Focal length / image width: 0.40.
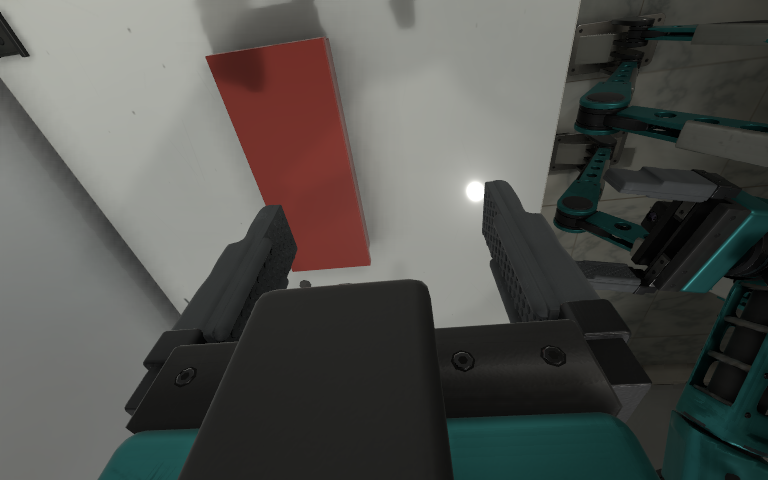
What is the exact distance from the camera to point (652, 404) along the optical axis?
1544mm

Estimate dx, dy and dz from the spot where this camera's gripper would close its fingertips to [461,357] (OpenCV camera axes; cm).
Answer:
(1.6, 3.5, -9.2)

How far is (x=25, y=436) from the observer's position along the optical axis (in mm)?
252

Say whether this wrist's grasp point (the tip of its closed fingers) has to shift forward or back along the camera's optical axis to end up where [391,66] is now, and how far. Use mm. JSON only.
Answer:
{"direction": "forward", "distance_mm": 74}

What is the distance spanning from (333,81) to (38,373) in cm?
33.3

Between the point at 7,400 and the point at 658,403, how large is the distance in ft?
7.106

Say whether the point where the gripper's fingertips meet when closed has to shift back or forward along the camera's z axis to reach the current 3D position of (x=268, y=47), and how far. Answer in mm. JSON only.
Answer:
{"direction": "forward", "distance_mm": 41}

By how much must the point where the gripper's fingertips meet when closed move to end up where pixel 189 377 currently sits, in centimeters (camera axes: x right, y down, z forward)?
(-4.3, 4.1, -8.7)

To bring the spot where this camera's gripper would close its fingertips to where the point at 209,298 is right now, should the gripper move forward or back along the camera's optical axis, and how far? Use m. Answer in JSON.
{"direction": "back", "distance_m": 0.052}

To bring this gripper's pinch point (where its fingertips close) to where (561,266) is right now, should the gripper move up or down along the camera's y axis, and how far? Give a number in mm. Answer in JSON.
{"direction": "down", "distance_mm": 19}

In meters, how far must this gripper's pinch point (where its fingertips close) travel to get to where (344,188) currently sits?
0.107

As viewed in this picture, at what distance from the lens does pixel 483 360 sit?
0.066 meters

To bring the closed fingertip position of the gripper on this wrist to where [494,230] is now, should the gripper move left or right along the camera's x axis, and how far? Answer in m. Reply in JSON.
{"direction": "right", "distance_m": 0.046}

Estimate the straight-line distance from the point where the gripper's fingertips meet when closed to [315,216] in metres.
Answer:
0.129

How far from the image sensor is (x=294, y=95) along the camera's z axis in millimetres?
215

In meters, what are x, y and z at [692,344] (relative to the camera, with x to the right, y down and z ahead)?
(1.502, 0.509, 1.569)

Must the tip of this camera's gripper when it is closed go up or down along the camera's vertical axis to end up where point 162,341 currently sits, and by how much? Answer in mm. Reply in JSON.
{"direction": "down", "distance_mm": 40}

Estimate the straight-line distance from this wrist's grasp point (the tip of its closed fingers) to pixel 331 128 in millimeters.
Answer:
104

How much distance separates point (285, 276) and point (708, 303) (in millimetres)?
1932

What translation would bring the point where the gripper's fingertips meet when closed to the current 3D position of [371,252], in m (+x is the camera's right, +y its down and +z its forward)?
(-0.013, 0.024, 0.178)
